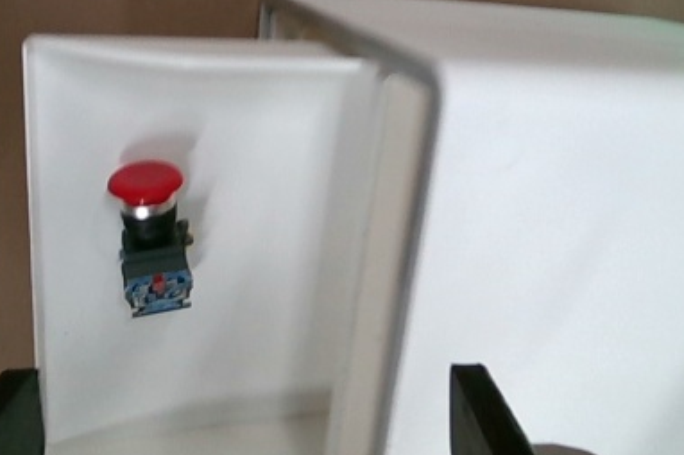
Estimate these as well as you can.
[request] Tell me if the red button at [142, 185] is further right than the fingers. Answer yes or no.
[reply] no
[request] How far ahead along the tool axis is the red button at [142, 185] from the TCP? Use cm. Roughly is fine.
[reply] 14 centimeters
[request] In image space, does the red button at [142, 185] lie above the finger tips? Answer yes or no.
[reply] yes
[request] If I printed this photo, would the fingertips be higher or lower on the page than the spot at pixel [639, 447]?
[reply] higher
